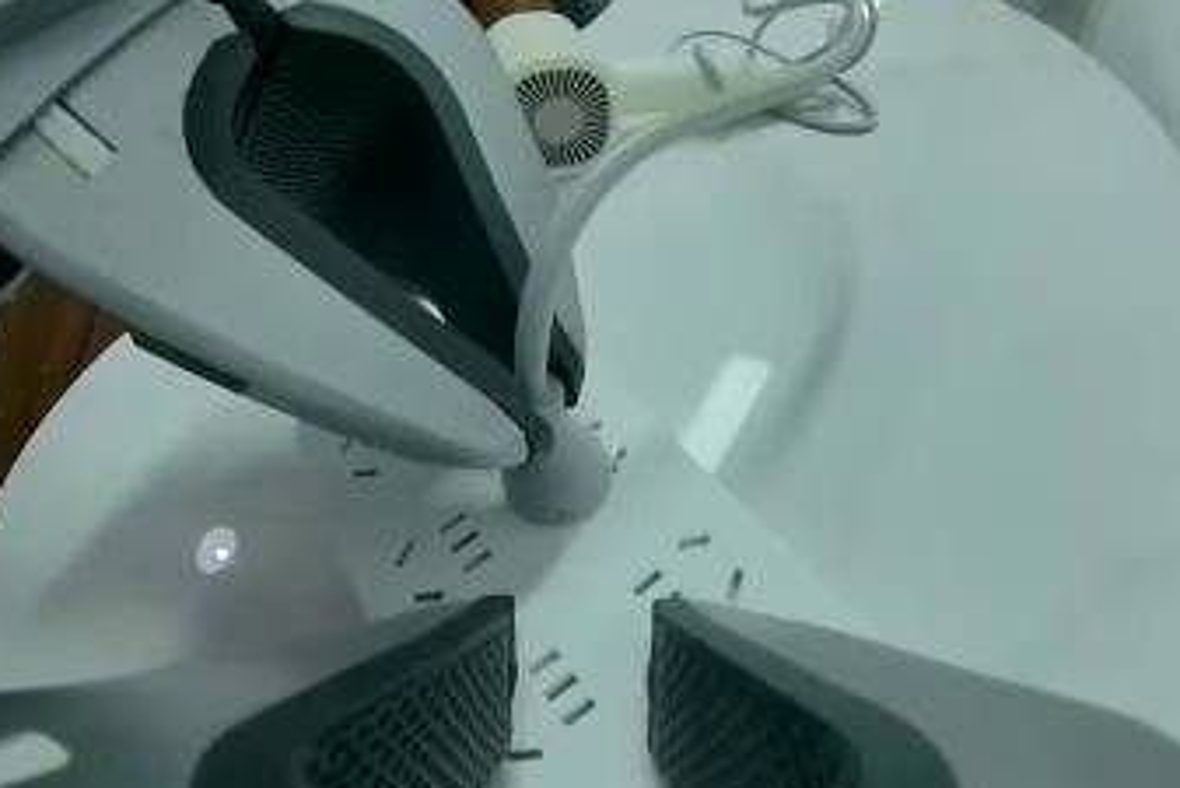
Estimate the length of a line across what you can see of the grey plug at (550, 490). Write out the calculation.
Physical size ≈ 2.7 cm
Edge pixels: (527, 521), (593, 435)
Apparent size = √((593 - 527)² + (521 - 435)²) = 108 px
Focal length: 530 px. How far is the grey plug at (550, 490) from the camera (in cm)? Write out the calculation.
Depth = focal length · physical size / apparent size = 530 · 2.7 / 108 = 13.2 cm
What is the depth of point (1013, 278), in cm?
20.3
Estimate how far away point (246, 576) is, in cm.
14.1
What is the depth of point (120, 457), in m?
0.177
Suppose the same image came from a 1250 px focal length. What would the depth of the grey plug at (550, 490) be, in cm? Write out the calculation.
Depth = focal length · physical size / apparent size = 1250 · 2.7 / 108 = 31.2 cm
